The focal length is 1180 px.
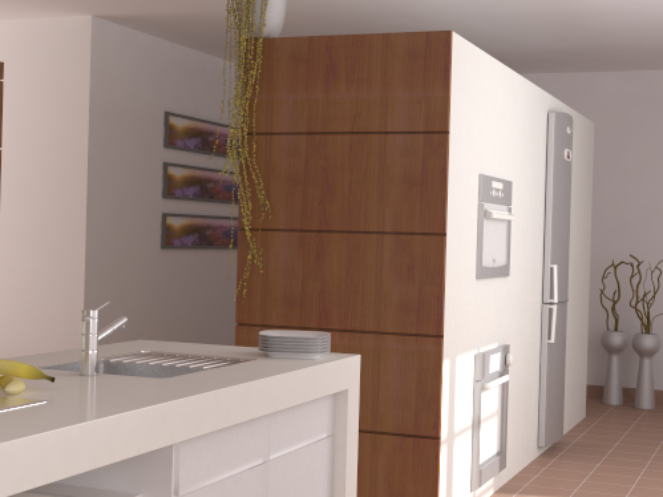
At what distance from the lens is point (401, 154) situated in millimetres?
4692

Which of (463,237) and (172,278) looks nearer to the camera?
(463,237)

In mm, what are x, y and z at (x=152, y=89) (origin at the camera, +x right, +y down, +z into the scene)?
(-1212, -1072, 7922)

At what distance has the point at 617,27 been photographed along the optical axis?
719 cm

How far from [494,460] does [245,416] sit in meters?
2.67

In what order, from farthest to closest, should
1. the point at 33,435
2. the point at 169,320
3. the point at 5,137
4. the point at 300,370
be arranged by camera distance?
1. the point at 169,320
2. the point at 5,137
3. the point at 300,370
4. the point at 33,435

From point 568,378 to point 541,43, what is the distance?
221 centimetres

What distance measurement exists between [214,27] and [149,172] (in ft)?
3.60

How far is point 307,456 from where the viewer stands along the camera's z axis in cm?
353

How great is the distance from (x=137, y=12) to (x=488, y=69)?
2720 millimetres

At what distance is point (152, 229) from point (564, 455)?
10.3 ft

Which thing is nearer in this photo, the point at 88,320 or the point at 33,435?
the point at 33,435

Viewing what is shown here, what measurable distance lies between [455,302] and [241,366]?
1596 mm

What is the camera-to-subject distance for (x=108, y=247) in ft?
24.5

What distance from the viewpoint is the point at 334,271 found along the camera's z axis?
479cm

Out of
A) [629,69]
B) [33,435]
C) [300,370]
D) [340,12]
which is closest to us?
[33,435]

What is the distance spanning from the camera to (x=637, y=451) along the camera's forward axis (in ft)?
22.3

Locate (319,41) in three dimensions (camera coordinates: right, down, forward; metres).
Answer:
(-0.05, -0.85, 4.82)

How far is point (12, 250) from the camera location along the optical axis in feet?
24.3

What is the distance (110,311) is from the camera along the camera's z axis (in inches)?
296

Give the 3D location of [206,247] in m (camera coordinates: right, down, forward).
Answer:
(-0.93, -0.01, 8.71)

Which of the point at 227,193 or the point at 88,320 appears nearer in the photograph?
the point at 88,320

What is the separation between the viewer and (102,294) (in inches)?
292
